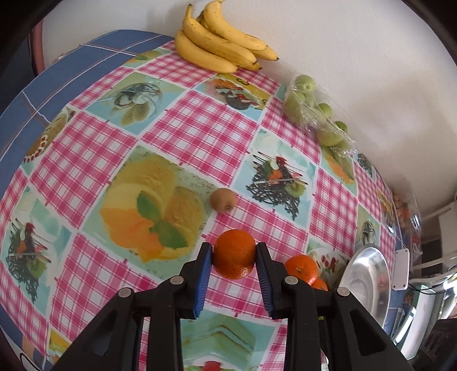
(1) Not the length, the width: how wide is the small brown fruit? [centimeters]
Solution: approximately 2.5 centimetres
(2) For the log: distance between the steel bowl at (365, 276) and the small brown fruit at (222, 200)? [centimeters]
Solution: approximately 31.3 centimetres
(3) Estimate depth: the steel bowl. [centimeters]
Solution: approximately 24.1 centimetres
